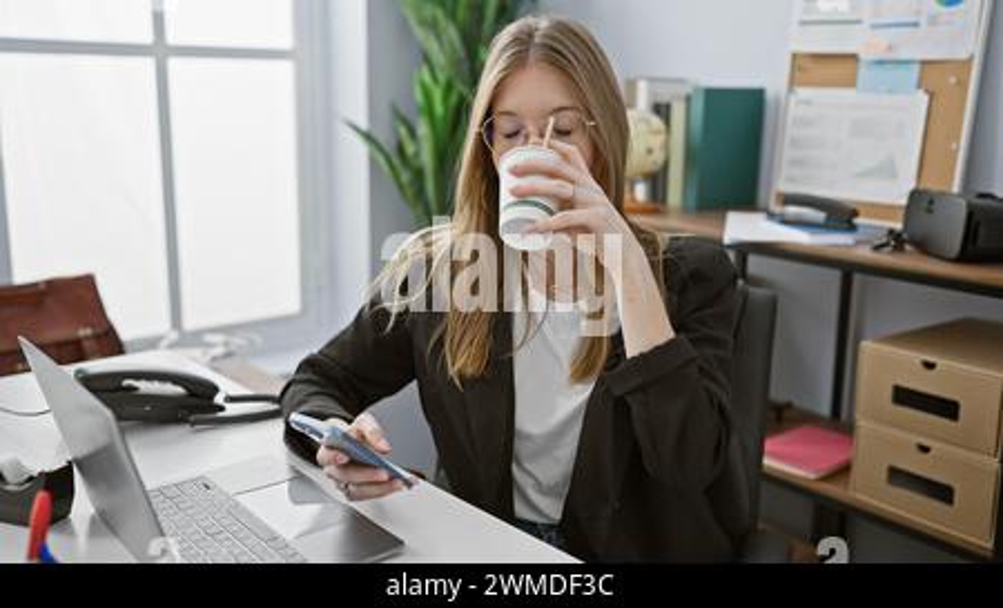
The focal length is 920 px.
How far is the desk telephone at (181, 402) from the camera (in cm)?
134.0
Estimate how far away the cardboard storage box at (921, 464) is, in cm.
165.2
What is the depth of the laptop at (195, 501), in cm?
95.2
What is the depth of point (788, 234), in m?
1.831
